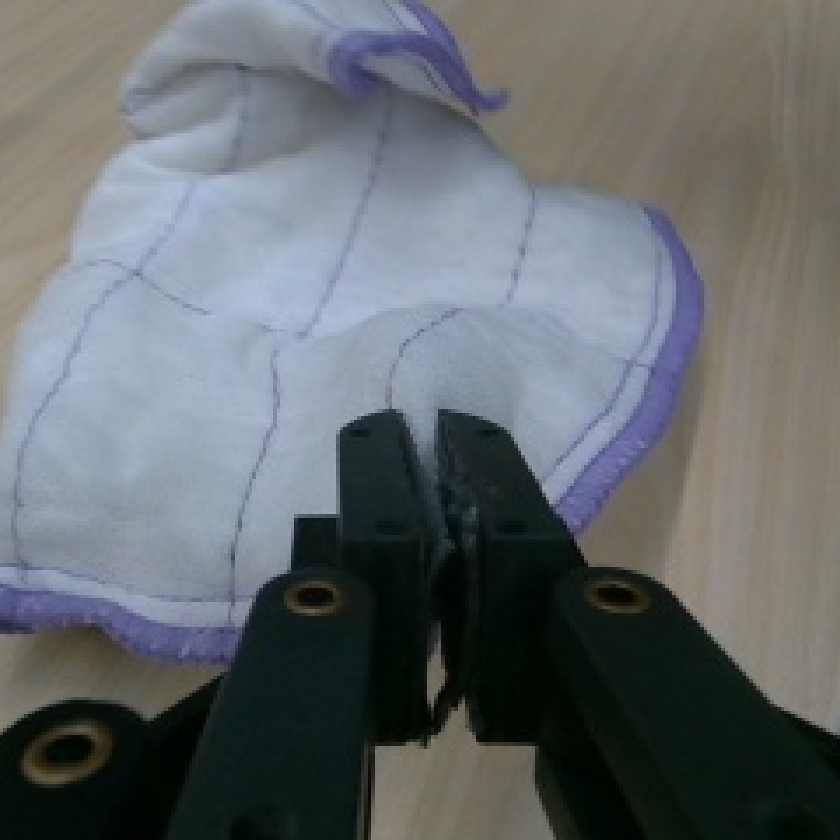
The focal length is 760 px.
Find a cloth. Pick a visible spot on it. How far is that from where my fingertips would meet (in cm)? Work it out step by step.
Where the fingertips would meet: pixel (421, 470), depth ≈ 11.4 cm
Cloth: pixel (327, 271), depth ≈ 19.2 cm
Ahead = object depth − fingertip depth = 19.2 − 11.4 = 7.8 cm
Right of the fingertips ≈ -1.7 cm
Down from the fingertips ≈ -4.5 cm
Distance = √(ahead² + right² + down²) = √(7.8² + (-1.7)² + (-4.5)²) = 9.2 cm
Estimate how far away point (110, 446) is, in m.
0.147
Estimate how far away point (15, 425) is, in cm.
14.8
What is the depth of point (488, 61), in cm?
30.0
